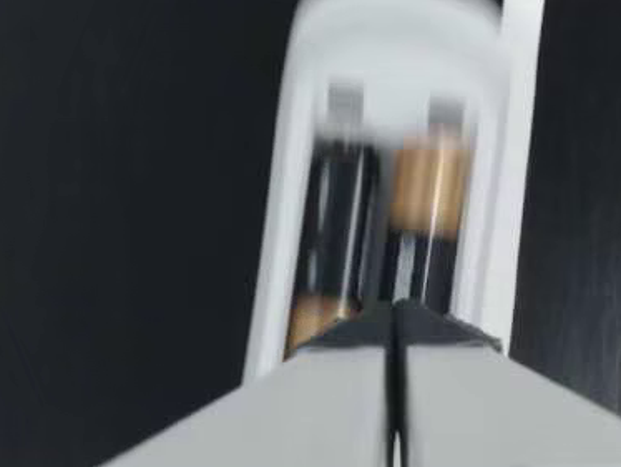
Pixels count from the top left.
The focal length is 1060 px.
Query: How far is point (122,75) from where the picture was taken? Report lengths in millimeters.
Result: 234
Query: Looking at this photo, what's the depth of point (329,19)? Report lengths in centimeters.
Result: 21.1
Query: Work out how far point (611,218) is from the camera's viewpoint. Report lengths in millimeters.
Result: 224
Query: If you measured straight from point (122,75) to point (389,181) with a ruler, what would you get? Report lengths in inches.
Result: 2.5
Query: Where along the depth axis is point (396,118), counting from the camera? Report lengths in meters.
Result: 0.206
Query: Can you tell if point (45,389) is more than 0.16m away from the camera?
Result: Yes.
